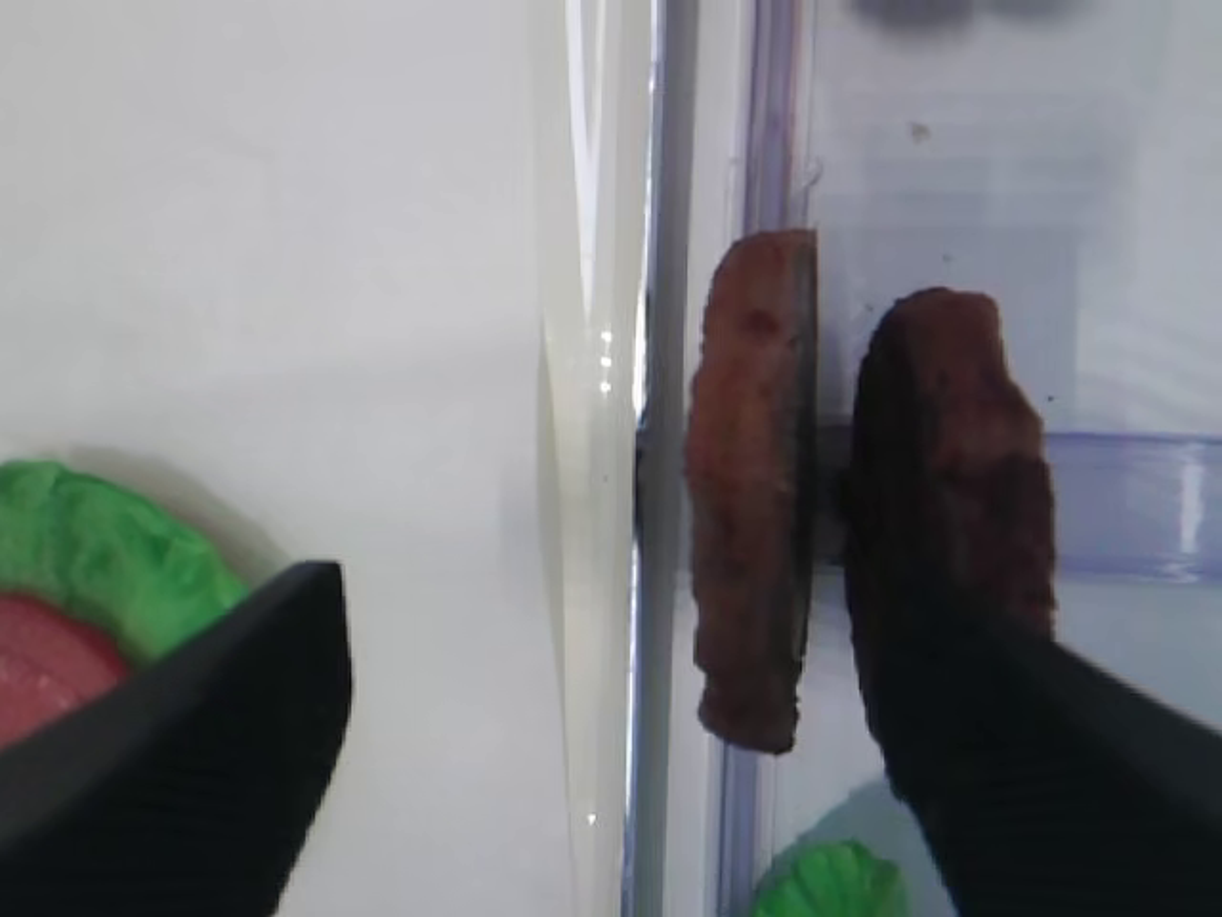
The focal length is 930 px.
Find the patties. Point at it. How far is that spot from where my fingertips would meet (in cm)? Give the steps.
Where the fingertips would meet: at (613, 620), depth ~ 12.2 cm
Patties: at (755, 537), depth ~ 13.4 cm
Ahead = object depth - fingertip depth = 13.4 - 12.2 = 1.2 cm
Right of the fingertips ~ 2.0 cm
Down from the fingertips ~ -1.0 cm
Distance = sqrt(ahead**2 + right**2 + down**2) = sqrt(1.2**2 + 2.0**2 + (-1.0)**2) = 2.5 cm
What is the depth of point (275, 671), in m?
0.097
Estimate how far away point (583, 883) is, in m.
0.237
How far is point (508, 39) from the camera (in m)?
0.217
